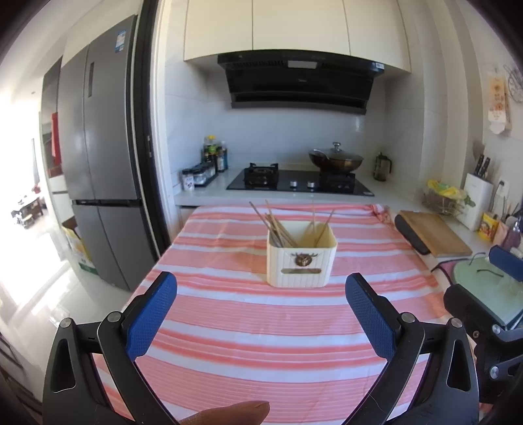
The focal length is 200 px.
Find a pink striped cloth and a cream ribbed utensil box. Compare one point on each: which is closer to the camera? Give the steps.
Pink striped cloth: pixel (235, 338), depth ≈ 35.5 cm
Cream ribbed utensil box: pixel (307, 266), depth ≈ 44.9 cm
Depths: 35.5 < 44.9
Closer to the camera: pink striped cloth
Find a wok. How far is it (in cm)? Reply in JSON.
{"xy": [335, 160], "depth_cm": 93.6}
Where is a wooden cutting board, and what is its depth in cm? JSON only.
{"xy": [433, 230], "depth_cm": 54.4}
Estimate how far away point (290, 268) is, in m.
0.455
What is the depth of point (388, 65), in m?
0.694
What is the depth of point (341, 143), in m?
1.263
